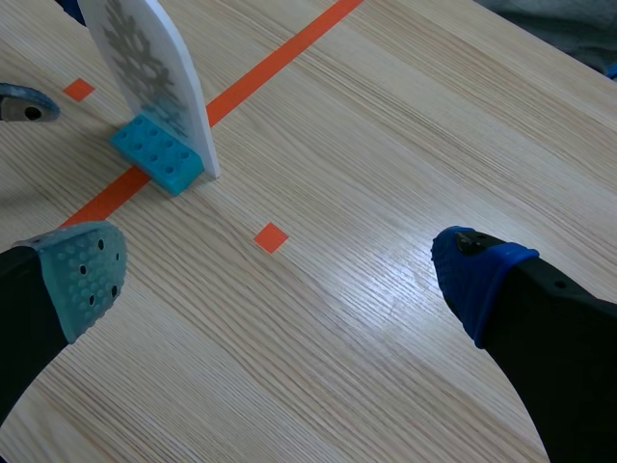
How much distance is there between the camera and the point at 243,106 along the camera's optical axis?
34.3cm

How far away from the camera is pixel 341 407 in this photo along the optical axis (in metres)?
0.255

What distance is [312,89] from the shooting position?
362mm

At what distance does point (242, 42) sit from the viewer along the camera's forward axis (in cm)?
37.4

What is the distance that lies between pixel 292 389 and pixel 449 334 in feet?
0.410

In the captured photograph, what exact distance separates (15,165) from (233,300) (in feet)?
0.668

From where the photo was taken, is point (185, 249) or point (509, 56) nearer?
point (185, 249)

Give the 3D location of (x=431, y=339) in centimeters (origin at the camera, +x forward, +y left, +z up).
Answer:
(28.3, -8.9, -8.2)

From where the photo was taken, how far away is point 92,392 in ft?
0.783

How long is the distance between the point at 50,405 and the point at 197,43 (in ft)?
1.064

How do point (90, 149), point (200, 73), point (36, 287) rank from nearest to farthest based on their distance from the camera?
point (36, 287) < point (90, 149) < point (200, 73)

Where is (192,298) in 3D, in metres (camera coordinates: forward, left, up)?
(0.271, 0.087, -0.050)

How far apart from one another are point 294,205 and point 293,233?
25mm

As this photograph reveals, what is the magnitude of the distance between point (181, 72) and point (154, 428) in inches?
8.50

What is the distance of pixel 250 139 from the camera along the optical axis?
33.0 cm

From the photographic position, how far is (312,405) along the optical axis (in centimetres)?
25.4

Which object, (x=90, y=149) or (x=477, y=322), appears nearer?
(x=477, y=322)

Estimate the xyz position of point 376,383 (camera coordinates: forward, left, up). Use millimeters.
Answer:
(265, -44, -109)

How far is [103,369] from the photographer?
9.63 inches

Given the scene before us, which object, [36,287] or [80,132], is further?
[80,132]

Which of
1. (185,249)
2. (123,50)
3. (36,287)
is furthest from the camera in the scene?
(185,249)

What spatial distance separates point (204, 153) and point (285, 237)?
0.088 m

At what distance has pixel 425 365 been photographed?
0.900 ft
